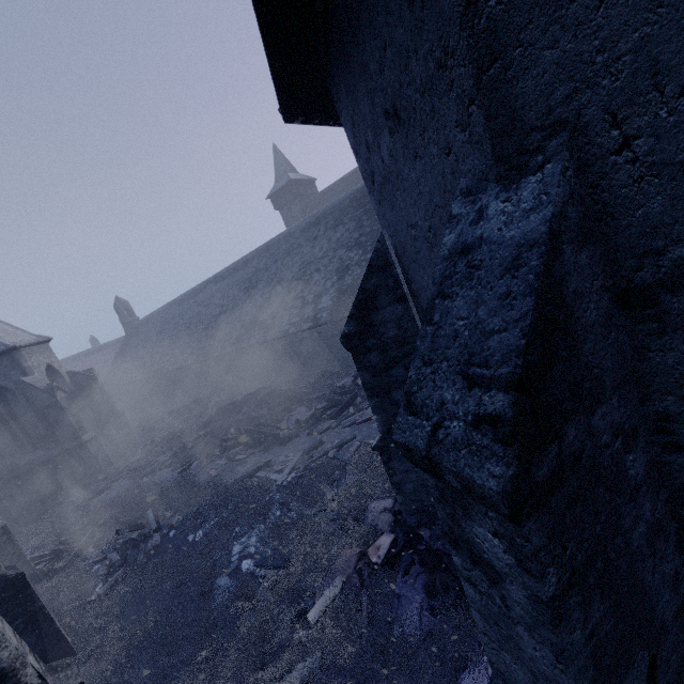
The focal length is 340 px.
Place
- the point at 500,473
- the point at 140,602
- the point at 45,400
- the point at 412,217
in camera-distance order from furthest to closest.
1. the point at 45,400
2. the point at 140,602
3. the point at 412,217
4. the point at 500,473

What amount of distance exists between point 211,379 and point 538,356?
90.7 ft

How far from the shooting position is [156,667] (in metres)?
5.59

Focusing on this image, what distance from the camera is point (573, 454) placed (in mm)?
1446

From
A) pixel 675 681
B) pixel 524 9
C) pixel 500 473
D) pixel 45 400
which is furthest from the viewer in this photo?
pixel 45 400

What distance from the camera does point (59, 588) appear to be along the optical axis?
923cm

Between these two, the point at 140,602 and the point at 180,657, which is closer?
the point at 180,657

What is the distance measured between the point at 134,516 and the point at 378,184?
12473mm

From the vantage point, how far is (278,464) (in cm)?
1109

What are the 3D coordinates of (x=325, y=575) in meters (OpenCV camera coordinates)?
(-0.29, 4.16, 6.09)

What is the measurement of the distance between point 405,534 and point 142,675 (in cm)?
498

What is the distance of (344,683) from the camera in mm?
4398

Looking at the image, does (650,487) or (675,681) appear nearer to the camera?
(650,487)

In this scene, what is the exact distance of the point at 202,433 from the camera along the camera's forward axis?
53.4 feet

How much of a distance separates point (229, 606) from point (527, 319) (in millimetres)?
7441

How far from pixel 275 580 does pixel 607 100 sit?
25.8 feet

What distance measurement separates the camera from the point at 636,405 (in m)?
1.72

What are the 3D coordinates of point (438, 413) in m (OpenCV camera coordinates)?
(0.45, 0.33, 1.58)

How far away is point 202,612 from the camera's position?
20.6 ft

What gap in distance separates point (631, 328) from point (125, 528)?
41.3 feet

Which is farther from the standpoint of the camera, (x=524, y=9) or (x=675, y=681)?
(x=675, y=681)

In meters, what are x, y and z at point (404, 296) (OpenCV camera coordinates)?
(0.85, -0.62, 4.65)

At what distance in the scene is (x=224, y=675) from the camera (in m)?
4.91
